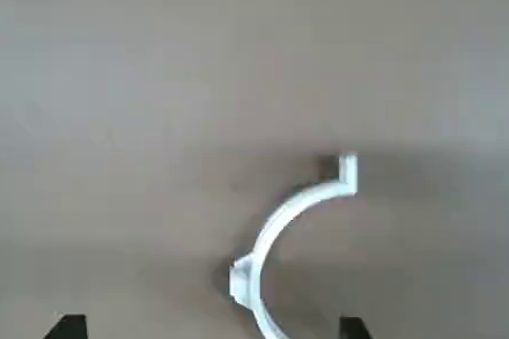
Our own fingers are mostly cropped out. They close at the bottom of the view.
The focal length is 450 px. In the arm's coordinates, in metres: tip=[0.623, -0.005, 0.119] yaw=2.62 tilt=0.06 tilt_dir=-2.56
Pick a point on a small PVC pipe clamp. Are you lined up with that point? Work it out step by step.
Small PVC pipe clamp: pixel (245, 271)
Going straight down, the gripper lands at: (223, 249)
Gap right in the image: about 0.012 m
Gap up in the image: about -0.011 m
Image right, in the arm's axes = (cos(yaw), sin(yaw)) = (cos(2.62), sin(2.62)) = (-0.867, 0.498)
Image up, in the arm's axes = (-sin(yaw), cos(yaw)) = (-0.498, -0.867)
Move = gap right * image right + gap up * image up = 0.012 * (-0.867, 0.498) + (-0.011) * (-0.498, -0.867) = (-0.005, 0.016) m
Target = tip + move = (0.623, -0.005) + (-0.005, 0.016) = (0.618, 0.011) m
Length of the move = sqrt((-0.005)^2 + 0.016^2) = 0.017 m
Lined up (within 0.02 m)? 0.017 < 0.02, so yes
